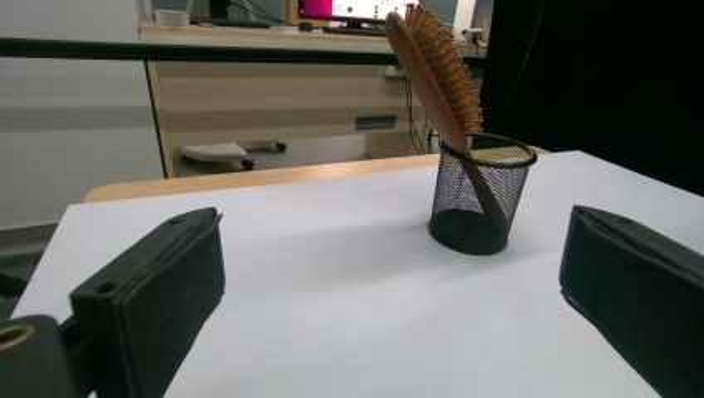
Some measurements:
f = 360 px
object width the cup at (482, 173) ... 0.076 m
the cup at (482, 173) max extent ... 0.128 m
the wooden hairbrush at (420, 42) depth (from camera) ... 0.273 m
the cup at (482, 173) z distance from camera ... 0.314 m
